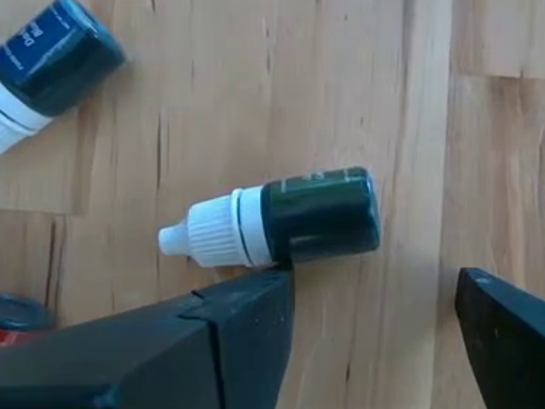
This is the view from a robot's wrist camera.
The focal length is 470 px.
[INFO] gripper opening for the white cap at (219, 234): 15mm
